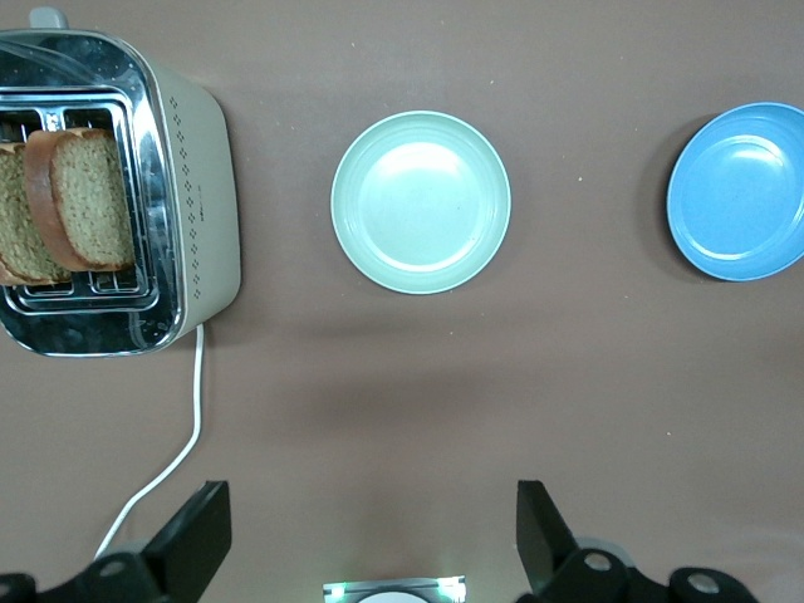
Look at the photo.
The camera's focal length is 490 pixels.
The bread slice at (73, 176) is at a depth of 13.7 in.
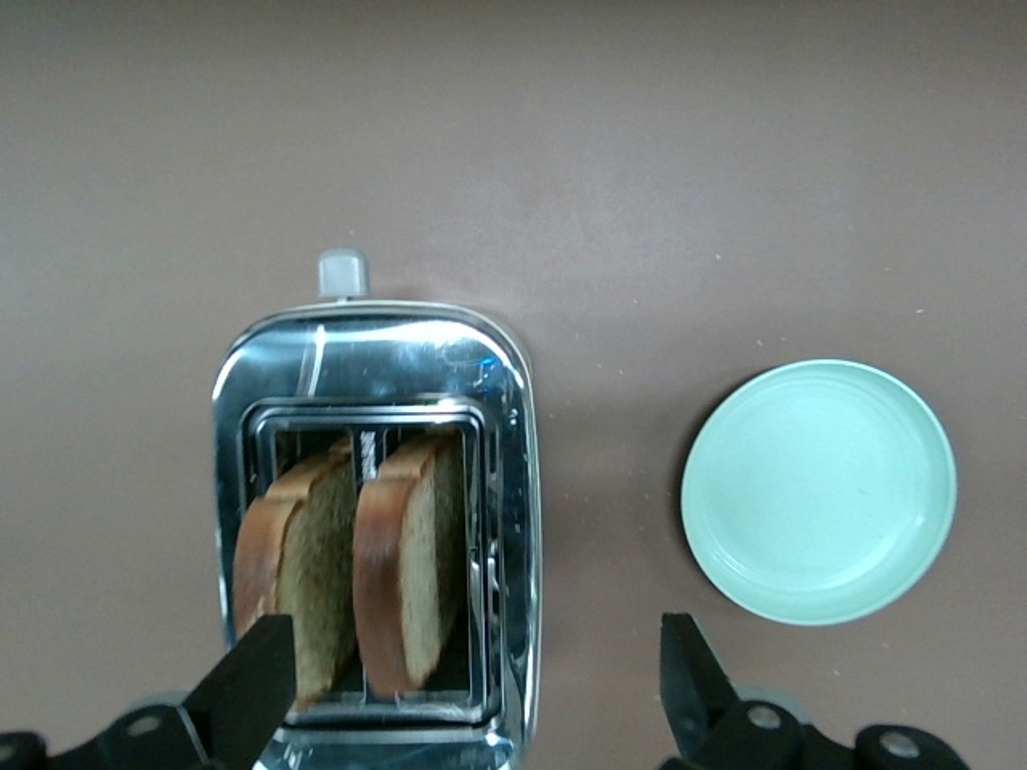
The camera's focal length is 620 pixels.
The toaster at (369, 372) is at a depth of 11.1 in.
